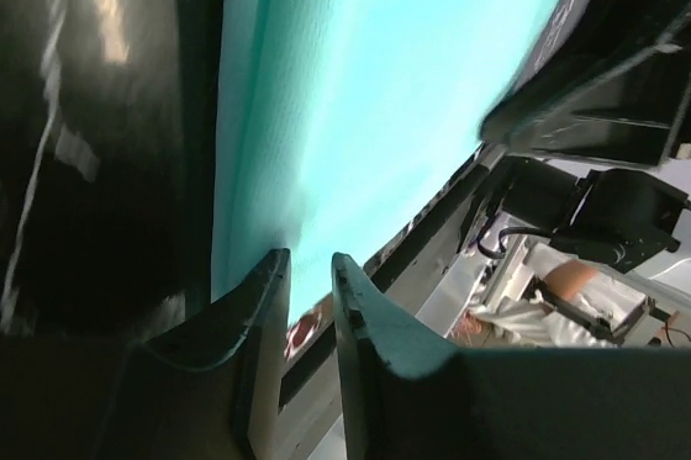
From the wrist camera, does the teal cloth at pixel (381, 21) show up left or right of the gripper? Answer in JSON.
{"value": "right"}
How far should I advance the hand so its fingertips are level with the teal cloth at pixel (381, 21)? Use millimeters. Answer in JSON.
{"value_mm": 38}
